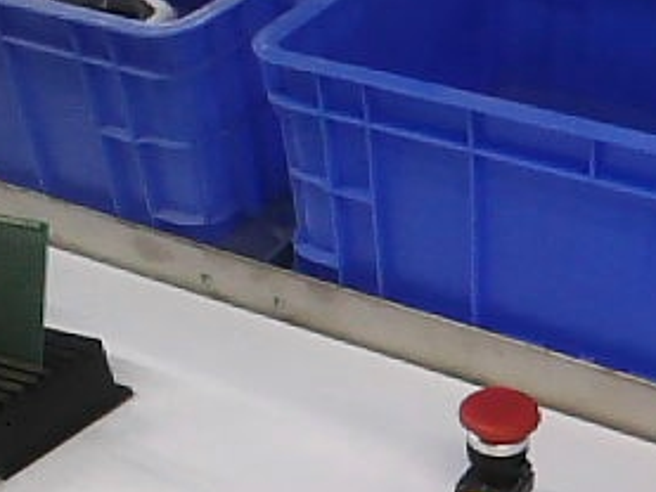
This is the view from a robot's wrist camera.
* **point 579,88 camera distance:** 89.6cm
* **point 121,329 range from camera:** 74.5cm
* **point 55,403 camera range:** 64.0cm
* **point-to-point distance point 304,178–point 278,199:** 12.2cm
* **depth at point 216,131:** 74.9cm
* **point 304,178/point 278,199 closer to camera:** point 304,178
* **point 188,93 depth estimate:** 71.8cm
